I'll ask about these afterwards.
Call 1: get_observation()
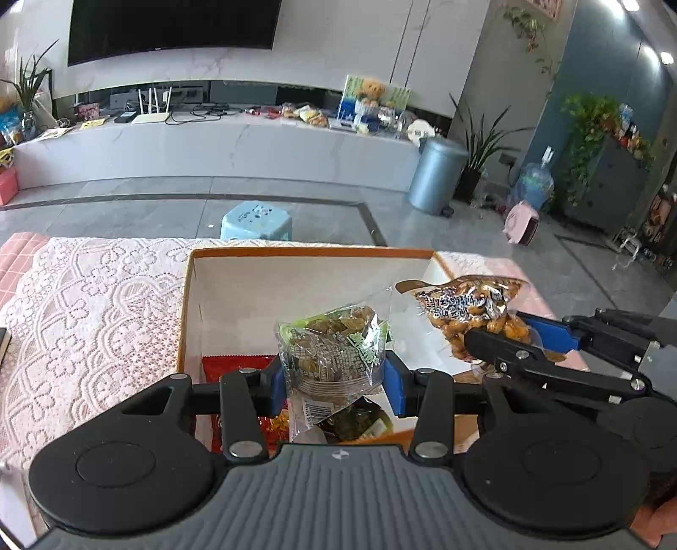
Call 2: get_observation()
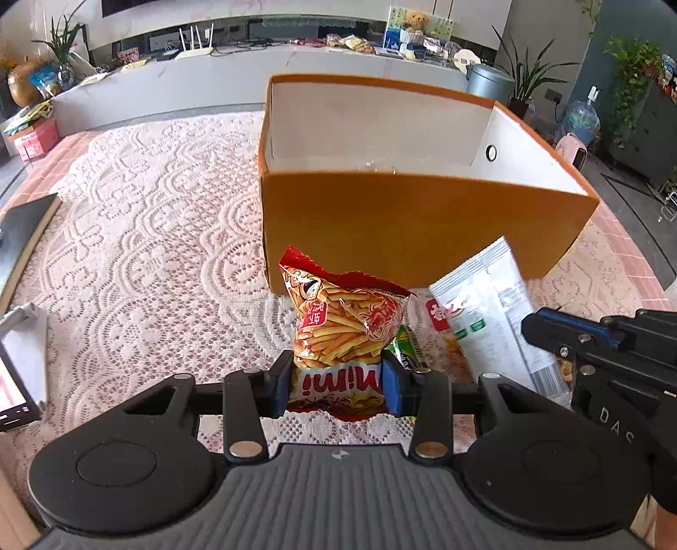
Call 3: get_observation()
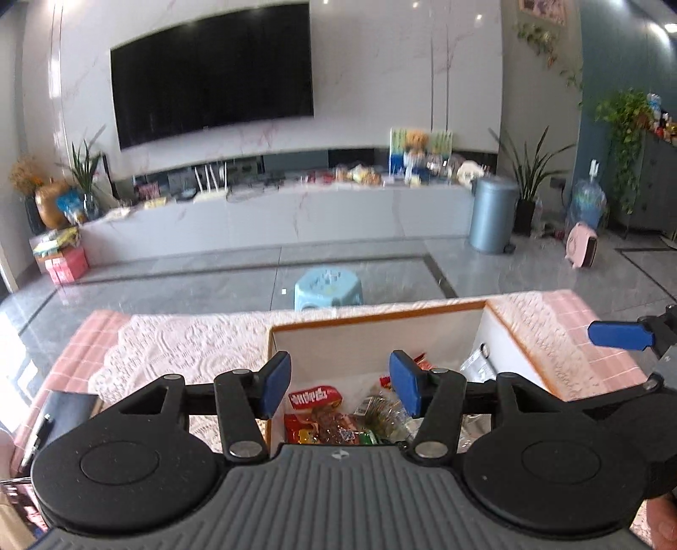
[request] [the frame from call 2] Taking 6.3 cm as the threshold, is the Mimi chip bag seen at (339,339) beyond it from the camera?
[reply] Yes.
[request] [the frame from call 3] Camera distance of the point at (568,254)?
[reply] 158 cm.
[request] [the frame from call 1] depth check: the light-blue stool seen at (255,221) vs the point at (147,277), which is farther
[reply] The light-blue stool seen at (255,221).
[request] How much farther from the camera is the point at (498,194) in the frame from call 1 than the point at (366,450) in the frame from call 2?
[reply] 220 cm.
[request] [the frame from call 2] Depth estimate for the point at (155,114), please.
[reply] 138 cm.
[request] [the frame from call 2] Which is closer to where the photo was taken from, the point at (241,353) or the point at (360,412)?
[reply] The point at (360,412).
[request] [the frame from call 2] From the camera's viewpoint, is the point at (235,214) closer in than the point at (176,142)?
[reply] Yes.
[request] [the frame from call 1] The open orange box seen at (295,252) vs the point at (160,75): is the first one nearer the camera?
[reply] Yes.
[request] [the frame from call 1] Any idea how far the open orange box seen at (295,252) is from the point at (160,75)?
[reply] 171 cm.
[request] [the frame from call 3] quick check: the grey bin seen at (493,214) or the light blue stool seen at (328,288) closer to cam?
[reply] The light blue stool.
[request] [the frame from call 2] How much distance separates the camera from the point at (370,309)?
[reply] 15 cm.
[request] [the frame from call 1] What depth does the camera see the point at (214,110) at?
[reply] 148 cm.
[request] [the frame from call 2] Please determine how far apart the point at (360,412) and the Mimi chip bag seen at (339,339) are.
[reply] 3 cm.
